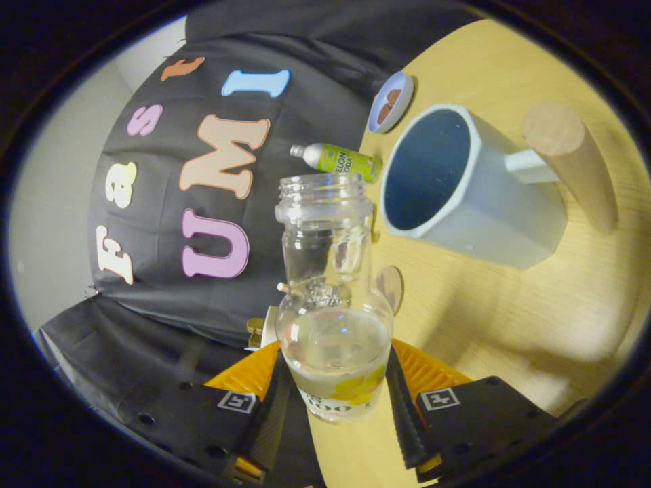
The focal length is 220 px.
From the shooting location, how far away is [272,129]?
699 mm

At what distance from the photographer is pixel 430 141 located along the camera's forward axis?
4.01 inches

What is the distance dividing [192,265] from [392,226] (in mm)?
895

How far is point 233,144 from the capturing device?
0.69 metres

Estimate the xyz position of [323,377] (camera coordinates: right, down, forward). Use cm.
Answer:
(-0.3, 7.3, 8.9)

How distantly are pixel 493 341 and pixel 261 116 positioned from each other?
36.41 inches

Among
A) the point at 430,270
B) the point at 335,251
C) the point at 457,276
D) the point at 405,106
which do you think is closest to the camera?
the point at 335,251

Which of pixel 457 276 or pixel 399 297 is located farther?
pixel 399 297

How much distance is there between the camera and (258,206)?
0.77m

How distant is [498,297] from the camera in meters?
0.13

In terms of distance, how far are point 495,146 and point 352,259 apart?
80 millimetres

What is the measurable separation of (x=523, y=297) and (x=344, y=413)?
0.16 meters

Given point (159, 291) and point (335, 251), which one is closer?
point (335, 251)

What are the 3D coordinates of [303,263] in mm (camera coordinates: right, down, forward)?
(-9, 9, 91)

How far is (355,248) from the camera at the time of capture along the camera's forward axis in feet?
0.29

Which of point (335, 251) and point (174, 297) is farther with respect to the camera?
point (174, 297)

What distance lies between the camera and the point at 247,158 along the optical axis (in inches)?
28.31

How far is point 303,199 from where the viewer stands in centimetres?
8.4

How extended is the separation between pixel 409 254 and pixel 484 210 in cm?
21.4

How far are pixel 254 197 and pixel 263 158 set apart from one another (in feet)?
0.55

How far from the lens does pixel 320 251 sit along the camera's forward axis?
0.288ft

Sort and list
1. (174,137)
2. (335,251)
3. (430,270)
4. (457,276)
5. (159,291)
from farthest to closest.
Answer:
(159,291) → (174,137) → (430,270) → (457,276) → (335,251)

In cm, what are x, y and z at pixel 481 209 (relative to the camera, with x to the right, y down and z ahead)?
(6.0, -1.6, 7.0)
